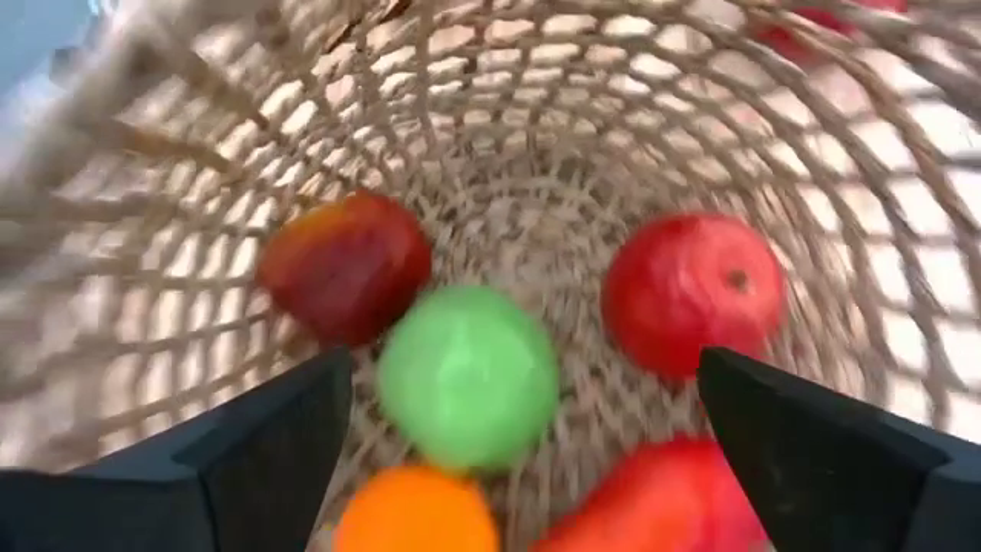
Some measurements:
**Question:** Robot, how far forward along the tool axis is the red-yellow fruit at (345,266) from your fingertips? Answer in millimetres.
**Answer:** about 130 millimetres

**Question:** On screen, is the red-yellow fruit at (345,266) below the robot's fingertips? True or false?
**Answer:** false

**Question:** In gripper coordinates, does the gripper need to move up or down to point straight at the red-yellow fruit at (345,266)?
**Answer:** down

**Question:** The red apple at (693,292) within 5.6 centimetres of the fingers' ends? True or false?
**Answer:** false

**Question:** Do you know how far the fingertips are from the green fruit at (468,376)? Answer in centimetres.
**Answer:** about 9.5 centimetres

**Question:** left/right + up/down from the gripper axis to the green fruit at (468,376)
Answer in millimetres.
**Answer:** left by 18 millimetres / down by 51 millimetres

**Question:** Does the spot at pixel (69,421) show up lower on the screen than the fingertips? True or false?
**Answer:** true

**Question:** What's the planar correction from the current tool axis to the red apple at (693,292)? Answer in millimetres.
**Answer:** right by 77 millimetres / down by 23 millimetres

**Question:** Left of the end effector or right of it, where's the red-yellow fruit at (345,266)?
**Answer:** left

